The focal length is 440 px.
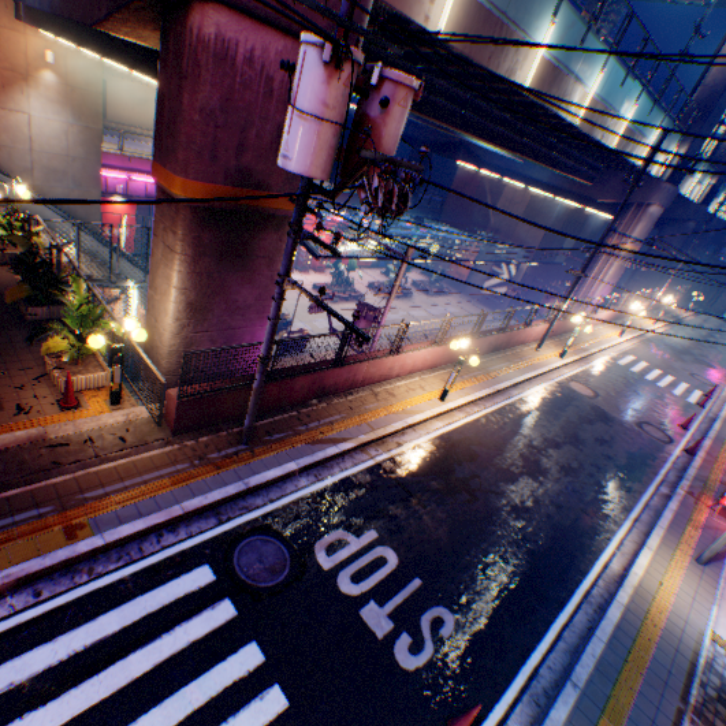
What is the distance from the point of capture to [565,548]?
10890mm

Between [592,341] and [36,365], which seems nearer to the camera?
[36,365]

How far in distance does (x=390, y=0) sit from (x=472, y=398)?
451 inches

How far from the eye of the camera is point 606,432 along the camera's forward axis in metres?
17.3

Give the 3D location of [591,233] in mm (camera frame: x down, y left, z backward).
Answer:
(-15125, -26642, -53426)

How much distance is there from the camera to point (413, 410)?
1375 centimetres

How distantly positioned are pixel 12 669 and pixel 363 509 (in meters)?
6.41

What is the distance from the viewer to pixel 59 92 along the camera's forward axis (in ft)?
63.6

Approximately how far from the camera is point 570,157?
27.8 meters

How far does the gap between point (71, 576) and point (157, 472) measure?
7.69ft

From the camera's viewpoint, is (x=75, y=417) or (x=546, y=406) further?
(x=546, y=406)

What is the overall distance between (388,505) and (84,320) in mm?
8034

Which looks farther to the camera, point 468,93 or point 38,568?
point 468,93

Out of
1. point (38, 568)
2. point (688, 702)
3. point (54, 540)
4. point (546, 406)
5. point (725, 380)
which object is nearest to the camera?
point (38, 568)

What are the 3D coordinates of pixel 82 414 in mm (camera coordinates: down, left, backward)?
(1116, 5961, -8937)

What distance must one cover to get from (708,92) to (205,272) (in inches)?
1305

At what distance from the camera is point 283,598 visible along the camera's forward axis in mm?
7433

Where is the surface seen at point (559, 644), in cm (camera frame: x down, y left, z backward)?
(543, -377, -849)

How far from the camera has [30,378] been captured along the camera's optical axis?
9.36 metres

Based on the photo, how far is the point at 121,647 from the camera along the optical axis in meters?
6.00

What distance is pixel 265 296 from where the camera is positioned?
1133 cm

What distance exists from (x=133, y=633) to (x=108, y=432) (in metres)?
4.09

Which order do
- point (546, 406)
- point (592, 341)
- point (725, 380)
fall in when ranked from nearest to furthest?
point (546, 406) → point (592, 341) → point (725, 380)
